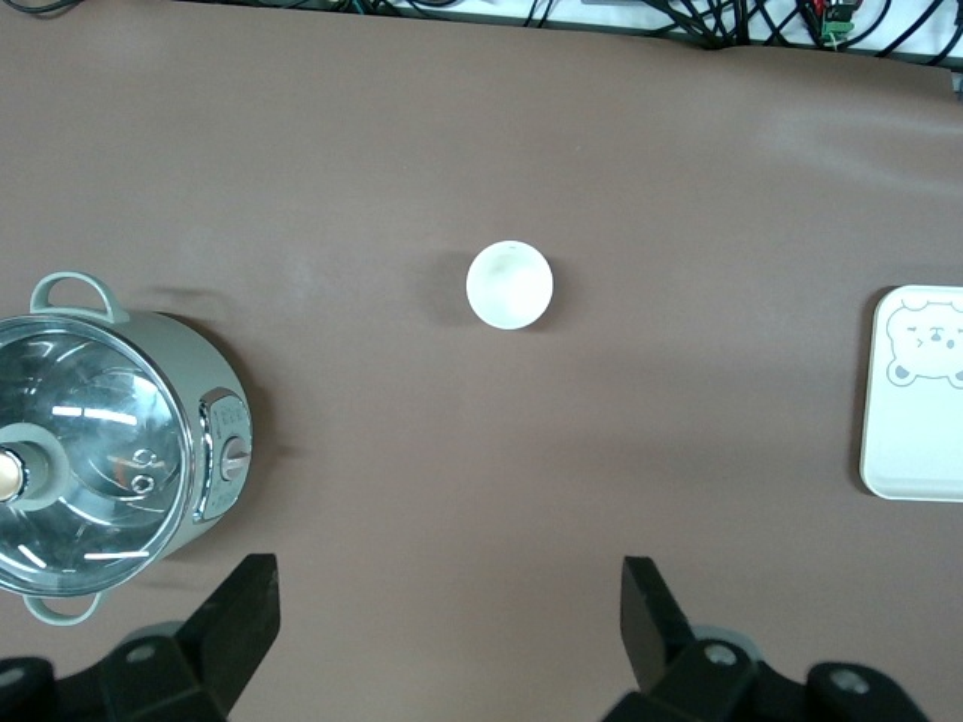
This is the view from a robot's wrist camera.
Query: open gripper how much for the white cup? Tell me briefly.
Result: The breadth of the white cup is about 77 mm.
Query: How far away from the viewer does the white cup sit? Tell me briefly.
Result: The depth of the white cup is 530 mm.
